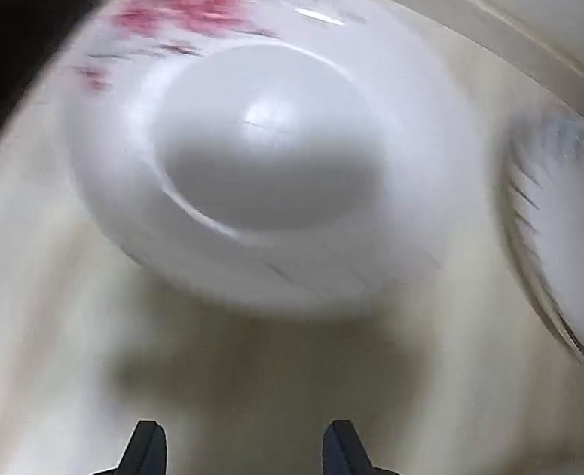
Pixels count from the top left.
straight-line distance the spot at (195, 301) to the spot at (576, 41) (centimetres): 35.3
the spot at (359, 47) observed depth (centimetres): 29.6
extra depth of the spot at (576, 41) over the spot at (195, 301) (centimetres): 7.9
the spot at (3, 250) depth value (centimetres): 20.8
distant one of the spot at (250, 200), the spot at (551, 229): spot at (551, 229)
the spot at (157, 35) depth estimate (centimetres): 26.8
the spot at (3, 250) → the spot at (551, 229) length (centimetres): 36.0
